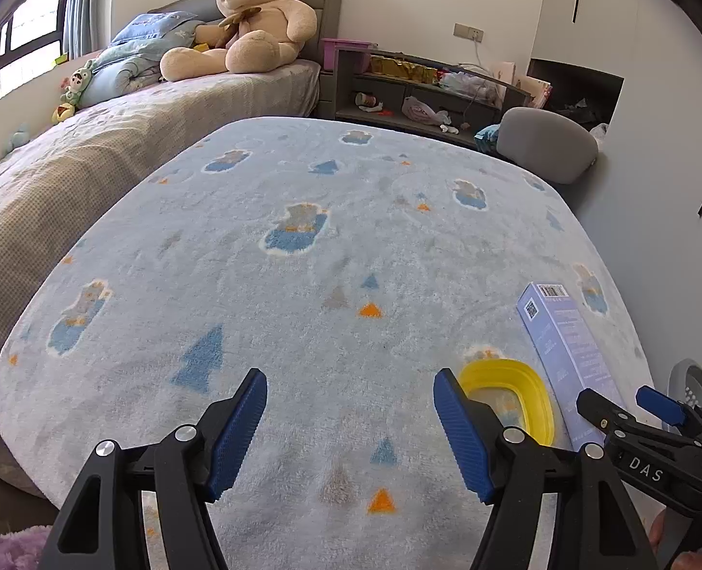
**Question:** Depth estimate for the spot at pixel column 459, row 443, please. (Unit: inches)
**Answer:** 3.3 inches.

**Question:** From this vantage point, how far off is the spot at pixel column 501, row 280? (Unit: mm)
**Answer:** 259 millimeters.

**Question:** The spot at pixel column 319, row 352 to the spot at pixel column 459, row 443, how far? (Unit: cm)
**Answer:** 12.0 centimeters.

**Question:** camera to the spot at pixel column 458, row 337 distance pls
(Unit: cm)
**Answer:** 20.8 centimeters.

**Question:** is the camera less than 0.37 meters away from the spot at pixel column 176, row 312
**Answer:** Yes.

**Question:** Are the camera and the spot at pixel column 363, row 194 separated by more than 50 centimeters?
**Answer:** No.

